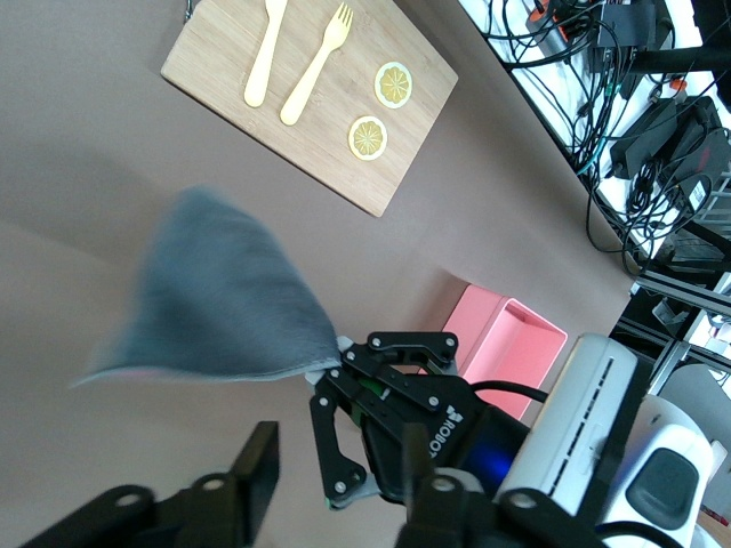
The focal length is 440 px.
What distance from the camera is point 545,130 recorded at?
2.668 ft

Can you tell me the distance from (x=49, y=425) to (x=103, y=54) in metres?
0.431

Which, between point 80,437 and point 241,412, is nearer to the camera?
point 80,437

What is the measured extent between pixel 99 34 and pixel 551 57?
0.656 m

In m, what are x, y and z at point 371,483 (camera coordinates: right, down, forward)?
(0.001, 0.094, 0.203)

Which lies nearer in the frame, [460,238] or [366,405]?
[366,405]

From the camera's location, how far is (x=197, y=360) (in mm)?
256

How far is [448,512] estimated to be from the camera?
0.340 feet

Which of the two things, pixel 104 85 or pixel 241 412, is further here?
pixel 241 412

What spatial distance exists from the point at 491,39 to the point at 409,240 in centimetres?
33.7

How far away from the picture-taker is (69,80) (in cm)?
43.3

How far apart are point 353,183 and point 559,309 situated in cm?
66.6

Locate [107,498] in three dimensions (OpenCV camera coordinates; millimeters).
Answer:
(-63, 53, 107)

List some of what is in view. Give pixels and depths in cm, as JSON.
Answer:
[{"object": "cloth", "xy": [217, 297], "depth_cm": 27.9}]

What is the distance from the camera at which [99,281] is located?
0.508 meters

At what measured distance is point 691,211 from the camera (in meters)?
1.196

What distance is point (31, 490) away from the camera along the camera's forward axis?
21.54 inches

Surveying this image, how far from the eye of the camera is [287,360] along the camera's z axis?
23.4 cm
